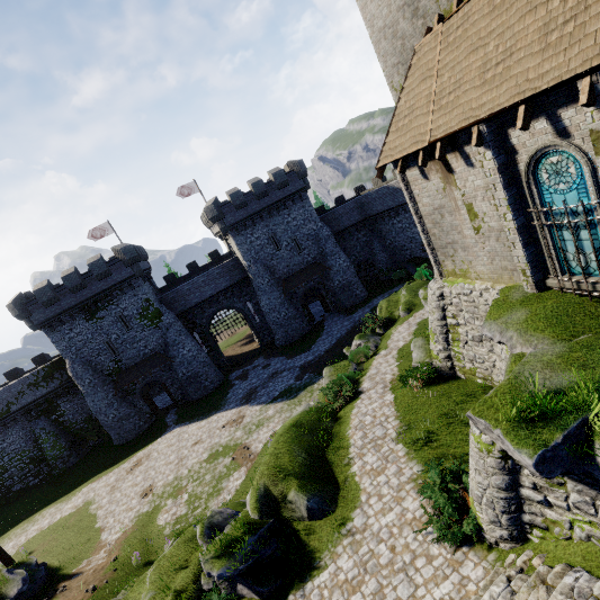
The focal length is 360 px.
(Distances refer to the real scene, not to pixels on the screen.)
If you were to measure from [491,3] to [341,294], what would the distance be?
33.2m

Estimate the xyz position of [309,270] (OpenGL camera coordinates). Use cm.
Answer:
(105, 331, -4087)

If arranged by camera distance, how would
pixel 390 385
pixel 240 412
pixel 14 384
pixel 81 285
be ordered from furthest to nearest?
pixel 14 384
pixel 81 285
pixel 240 412
pixel 390 385

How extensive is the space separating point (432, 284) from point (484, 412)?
900cm

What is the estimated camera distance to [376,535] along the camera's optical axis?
38.2 ft

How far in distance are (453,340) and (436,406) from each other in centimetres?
315

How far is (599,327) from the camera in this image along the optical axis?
9.25 m

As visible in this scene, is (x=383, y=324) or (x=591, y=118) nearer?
(x=591, y=118)

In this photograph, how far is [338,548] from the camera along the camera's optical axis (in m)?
12.0

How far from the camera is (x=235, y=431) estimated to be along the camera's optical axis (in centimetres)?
2767

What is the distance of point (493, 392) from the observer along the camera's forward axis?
860 cm

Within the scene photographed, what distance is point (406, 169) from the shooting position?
14524 millimetres

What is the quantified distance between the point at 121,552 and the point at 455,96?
1086 inches

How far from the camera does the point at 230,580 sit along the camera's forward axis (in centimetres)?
1167

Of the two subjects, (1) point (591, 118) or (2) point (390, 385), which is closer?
(1) point (591, 118)

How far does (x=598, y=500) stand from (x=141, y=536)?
23440 millimetres

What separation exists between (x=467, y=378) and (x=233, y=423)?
19196 mm

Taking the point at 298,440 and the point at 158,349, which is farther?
the point at 158,349

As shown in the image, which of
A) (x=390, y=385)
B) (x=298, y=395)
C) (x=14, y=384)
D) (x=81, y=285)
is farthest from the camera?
(x=14, y=384)

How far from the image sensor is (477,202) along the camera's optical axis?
1215 cm

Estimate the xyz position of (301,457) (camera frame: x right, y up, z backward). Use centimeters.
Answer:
(6, -681, -1555)

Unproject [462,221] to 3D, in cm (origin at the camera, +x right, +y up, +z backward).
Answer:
(604, 293, -1328)

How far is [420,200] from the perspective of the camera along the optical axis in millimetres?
14797
